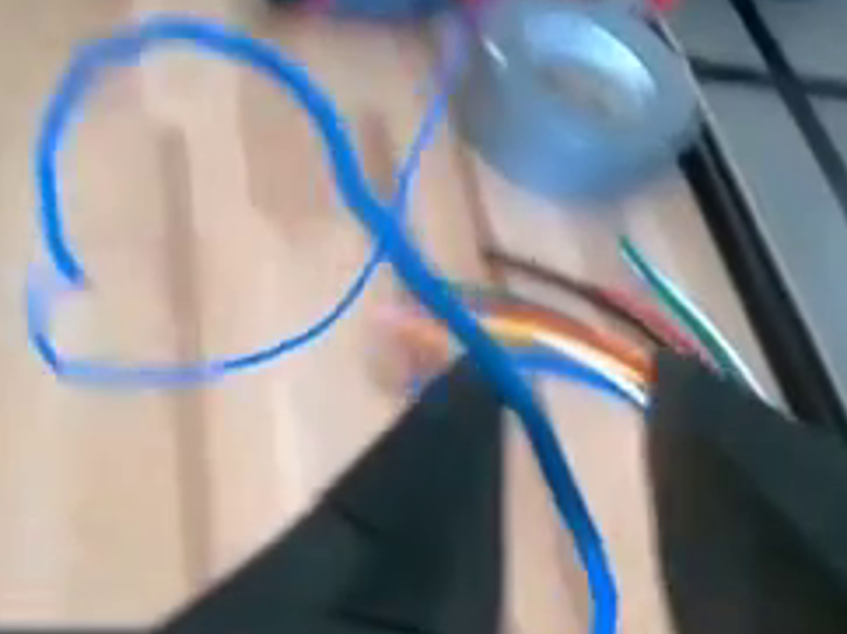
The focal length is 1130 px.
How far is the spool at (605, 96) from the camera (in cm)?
66.9
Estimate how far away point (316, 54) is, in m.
0.647
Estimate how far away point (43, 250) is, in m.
0.498
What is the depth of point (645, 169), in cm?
63.7
